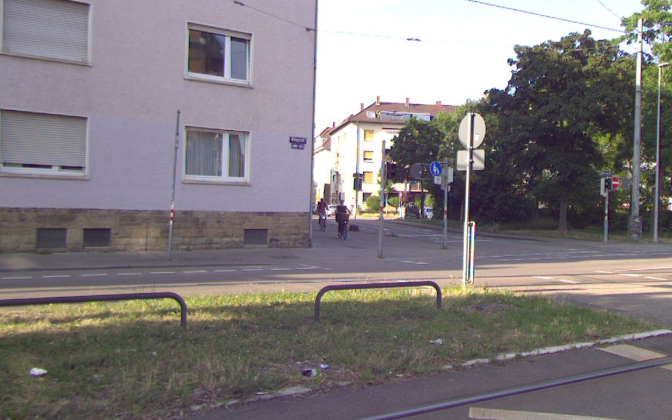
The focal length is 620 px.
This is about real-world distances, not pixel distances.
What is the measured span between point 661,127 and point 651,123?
698 millimetres

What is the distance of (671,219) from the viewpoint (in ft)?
114

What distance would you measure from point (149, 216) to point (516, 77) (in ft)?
78.5

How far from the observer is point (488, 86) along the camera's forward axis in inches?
1487

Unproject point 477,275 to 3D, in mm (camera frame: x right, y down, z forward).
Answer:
(2918, 1294, 12525)

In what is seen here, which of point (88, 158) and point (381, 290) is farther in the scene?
point (88, 158)

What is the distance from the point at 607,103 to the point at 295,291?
32.8m

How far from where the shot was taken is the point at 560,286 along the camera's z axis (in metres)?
10.6

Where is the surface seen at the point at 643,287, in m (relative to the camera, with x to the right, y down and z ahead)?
(5.42, 1.32, 10.59)

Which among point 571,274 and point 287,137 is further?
point 287,137

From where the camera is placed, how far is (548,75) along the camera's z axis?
111 ft

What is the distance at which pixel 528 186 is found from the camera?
1859 inches

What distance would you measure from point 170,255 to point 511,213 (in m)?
30.7

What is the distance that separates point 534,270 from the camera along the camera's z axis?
45.3ft

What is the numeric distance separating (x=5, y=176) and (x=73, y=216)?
1828mm

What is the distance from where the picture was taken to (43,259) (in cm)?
1430

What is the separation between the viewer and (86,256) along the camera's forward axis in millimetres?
14961

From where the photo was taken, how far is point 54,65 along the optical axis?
53.2 feet

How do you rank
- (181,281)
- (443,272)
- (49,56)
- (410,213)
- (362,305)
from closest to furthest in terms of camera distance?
1. (362,305)
2. (181,281)
3. (443,272)
4. (49,56)
5. (410,213)

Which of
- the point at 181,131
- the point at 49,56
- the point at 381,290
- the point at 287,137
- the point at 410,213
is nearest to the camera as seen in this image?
the point at 381,290

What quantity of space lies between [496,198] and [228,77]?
27063 mm

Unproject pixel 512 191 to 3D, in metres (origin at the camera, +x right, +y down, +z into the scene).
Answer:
(12.37, -1.24, 42.44)

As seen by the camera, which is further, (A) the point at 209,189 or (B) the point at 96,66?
(A) the point at 209,189
